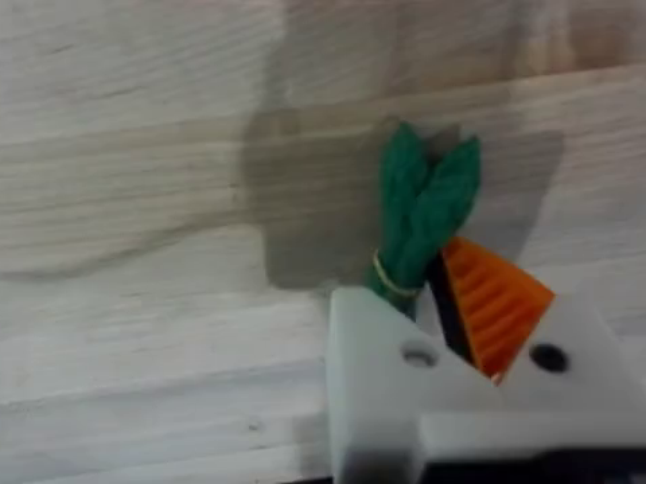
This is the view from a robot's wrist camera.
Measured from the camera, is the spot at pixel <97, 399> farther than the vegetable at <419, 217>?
yep
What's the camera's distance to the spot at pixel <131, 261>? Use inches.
That's 7.3 in.
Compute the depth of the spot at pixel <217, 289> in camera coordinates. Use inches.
The camera is 7.8 in from the spot at pixel <217, 289>.
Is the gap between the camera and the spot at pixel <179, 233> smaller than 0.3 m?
yep
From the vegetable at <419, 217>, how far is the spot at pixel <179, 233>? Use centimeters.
About 8.8 cm, straight-line.
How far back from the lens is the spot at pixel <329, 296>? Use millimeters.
Roughly 206 mm.
